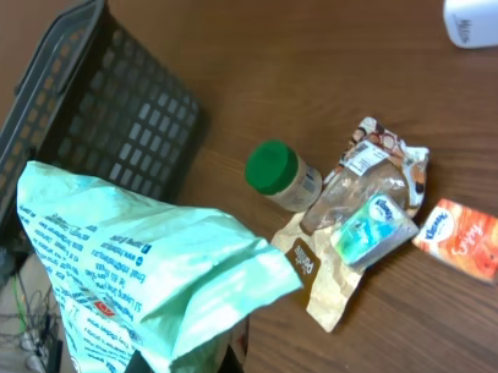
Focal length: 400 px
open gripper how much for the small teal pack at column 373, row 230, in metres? I'd say 0.049 metres.
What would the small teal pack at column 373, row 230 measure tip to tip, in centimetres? About 7.5 centimetres.
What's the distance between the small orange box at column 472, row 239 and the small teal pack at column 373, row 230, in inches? Estimated: 3.2 inches.
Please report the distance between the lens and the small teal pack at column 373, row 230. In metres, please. About 0.388 metres.
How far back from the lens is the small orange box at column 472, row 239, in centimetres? Around 35.1 centimetres.
